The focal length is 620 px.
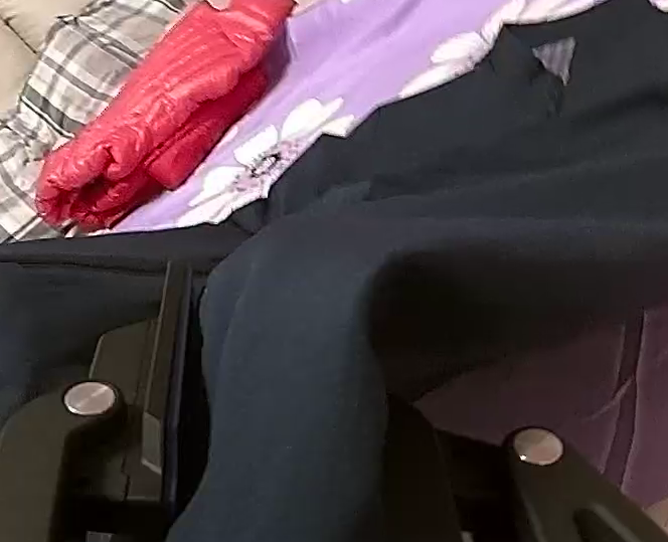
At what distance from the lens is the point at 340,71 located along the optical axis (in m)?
0.890

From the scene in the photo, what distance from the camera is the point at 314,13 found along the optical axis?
97.2 centimetres

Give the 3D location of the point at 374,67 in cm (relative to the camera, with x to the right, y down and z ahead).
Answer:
(6.1, -27.9, 83.2)

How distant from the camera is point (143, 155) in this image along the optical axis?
0.940m

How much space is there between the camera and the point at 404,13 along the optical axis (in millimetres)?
836

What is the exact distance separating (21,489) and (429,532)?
0.048 m

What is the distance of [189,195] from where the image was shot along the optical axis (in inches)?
34.87

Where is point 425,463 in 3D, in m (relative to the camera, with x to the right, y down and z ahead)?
(0.013, 0.026, 0.081)

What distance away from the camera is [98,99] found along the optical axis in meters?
1.156

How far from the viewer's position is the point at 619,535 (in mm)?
65

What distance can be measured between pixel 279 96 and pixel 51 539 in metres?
0.965

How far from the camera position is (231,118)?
101.4 cm

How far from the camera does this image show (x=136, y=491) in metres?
0.075

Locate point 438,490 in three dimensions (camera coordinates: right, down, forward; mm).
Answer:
(14, 28, 76)

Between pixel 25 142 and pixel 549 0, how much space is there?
3.331 ft

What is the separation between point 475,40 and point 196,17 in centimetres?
57.8
